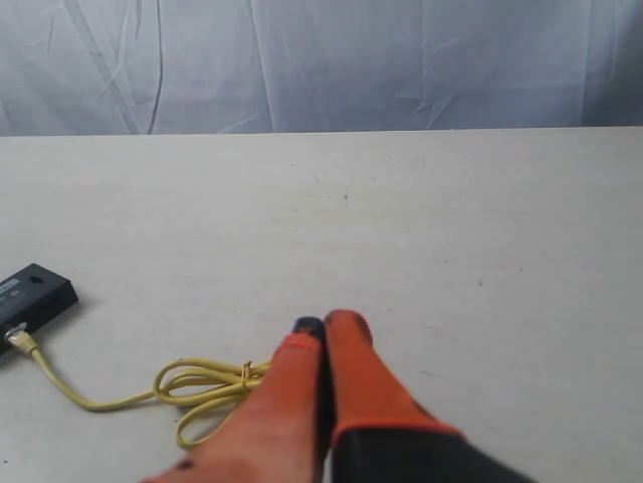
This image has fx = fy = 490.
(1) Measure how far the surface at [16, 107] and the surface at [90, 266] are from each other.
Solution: ~0.630m
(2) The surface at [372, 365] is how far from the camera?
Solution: ~0.091m
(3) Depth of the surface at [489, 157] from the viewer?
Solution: ~0.588m
